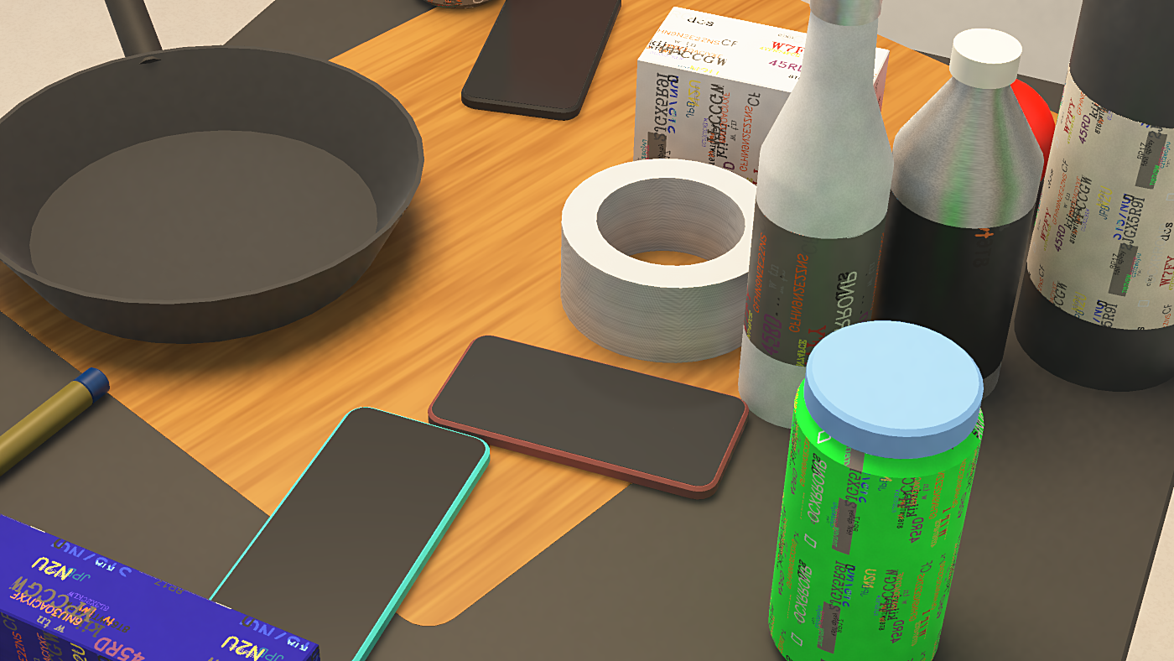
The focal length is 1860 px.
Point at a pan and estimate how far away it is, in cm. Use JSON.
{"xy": [201, 186], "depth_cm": 103.8}
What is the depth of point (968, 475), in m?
0.710
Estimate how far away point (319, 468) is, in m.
0.859
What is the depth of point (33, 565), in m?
0.769
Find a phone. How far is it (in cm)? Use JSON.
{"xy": [355, 531], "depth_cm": 82.9}
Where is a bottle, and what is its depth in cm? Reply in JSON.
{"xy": [816, 209], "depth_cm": 81.6}
